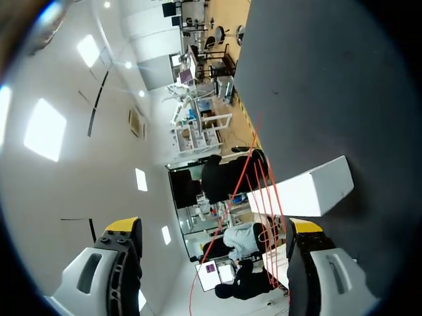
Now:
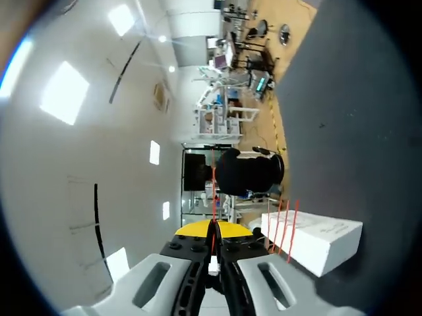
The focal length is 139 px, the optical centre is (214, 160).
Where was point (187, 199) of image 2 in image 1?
[185, 220]
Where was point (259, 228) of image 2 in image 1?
[259, 223]
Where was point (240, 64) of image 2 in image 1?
[205, 74]
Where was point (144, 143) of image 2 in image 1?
[129, 171]
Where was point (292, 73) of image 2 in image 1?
[242, 61]
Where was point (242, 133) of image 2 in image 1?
[221, 141]
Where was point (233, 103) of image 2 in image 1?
[206, 115]
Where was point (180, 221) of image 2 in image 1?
[183, 242]
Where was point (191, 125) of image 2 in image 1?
[171, 145]
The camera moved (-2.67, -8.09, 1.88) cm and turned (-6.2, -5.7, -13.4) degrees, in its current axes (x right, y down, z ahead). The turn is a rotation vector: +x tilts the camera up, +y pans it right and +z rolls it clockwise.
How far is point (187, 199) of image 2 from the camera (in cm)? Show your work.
Same point in image 1: (185, 220)
Lens distortion: too large to triangulate
Depth ≈ 598.7 cm
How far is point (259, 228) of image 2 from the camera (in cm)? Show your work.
Same point in image 1: (259, 223)
Lens distortion: too large to triangulate
Depth ≈ 122.4 cm
